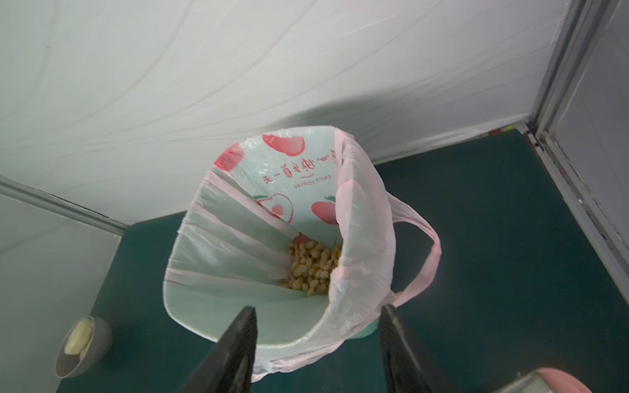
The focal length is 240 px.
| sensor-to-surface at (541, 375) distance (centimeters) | 29.4 |
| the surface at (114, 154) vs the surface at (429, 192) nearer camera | surface at (429, 192) |
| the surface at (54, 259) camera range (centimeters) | 70.3 |
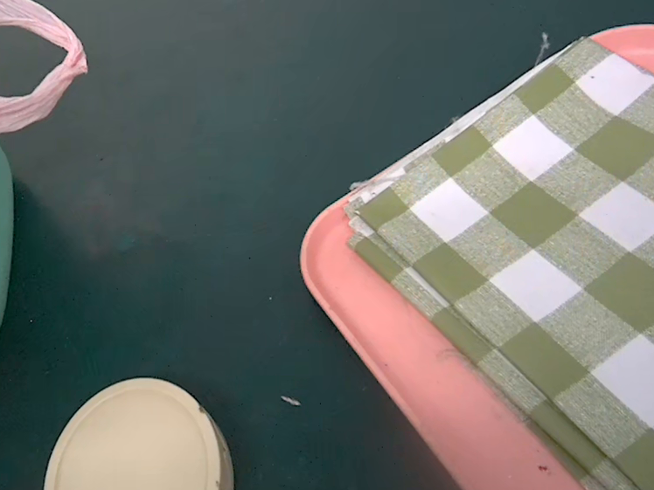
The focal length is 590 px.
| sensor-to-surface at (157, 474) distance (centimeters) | 24.0 |
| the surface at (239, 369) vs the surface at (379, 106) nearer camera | surface at (239, 369) |
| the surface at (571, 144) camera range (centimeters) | 32.0 |
